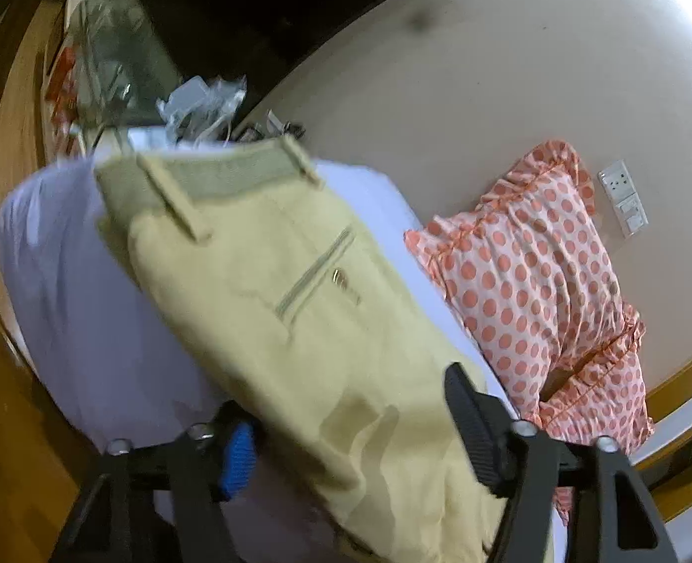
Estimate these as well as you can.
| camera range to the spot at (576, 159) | 50.6 cm |
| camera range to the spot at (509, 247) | 48.2 cm |
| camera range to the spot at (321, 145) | 71.6 cm |
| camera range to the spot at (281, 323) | 12.3 cm |
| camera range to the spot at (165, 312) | 8.9 cm |
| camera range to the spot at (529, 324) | 48.7 cm |
